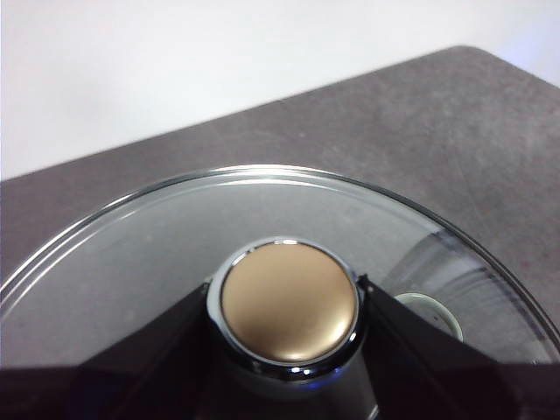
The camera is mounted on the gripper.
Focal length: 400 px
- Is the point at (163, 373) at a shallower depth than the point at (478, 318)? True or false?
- true
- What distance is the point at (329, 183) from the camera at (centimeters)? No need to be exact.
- 20 cm
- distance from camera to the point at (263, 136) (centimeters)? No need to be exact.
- 74 cm
